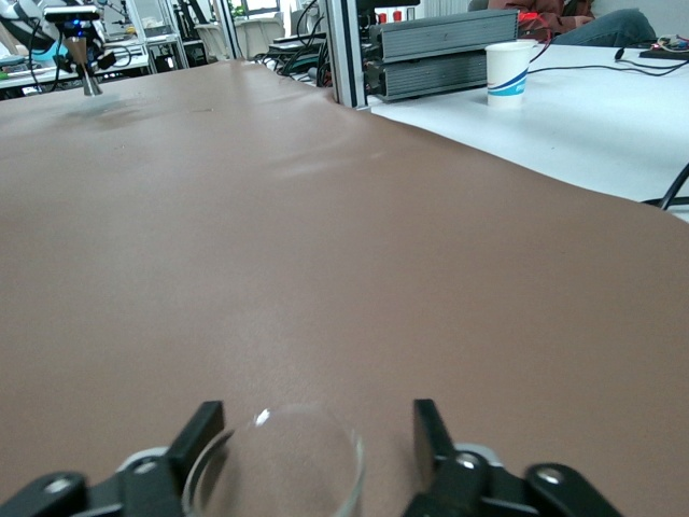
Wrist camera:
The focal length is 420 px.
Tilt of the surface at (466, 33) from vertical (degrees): 9
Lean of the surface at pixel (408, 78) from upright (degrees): 2
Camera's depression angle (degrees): 32
